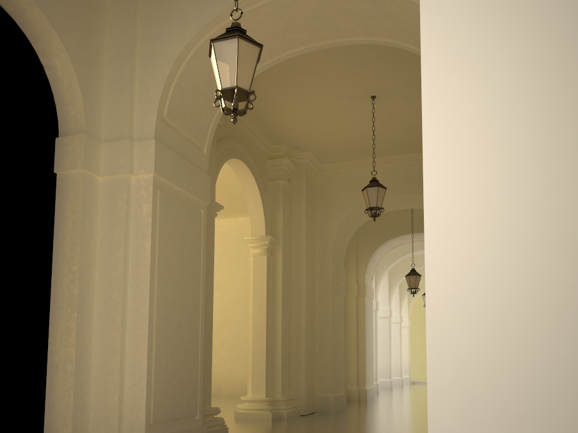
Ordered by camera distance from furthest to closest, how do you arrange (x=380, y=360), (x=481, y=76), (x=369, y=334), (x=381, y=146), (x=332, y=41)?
(x=380, y=360) → (x=369, y=334) → (x=381, y=146) → (x=332, y=41) → (x=481, y=76)

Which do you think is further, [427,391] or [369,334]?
[369,334]

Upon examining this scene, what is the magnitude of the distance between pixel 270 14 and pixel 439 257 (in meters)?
6.78

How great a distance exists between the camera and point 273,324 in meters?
13.0

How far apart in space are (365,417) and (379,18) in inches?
354

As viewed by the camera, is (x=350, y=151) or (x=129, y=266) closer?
(x=129, y=266)

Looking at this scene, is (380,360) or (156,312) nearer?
(156,312)

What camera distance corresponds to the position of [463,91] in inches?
45.4

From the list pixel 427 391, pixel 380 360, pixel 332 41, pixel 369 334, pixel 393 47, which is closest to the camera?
pixel 427 391

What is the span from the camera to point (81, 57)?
6960mm

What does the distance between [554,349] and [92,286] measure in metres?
6.34

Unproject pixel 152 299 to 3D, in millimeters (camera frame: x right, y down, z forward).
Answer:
(-1637, 989, 6542)

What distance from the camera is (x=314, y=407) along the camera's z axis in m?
13.7

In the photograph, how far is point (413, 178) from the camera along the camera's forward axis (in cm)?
1457

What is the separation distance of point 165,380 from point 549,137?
20.6ft

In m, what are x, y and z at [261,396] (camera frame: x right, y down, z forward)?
(-0.64, 4.11, 12.26)

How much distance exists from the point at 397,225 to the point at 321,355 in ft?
21.3

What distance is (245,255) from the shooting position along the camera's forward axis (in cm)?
2059

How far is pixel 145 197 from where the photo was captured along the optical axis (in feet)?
22.4

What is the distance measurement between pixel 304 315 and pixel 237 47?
31.6 ft

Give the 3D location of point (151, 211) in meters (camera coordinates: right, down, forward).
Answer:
(-1.65, -0.05, 6.75)

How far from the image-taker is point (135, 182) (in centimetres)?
693

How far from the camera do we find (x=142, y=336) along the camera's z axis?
6382 millimetres
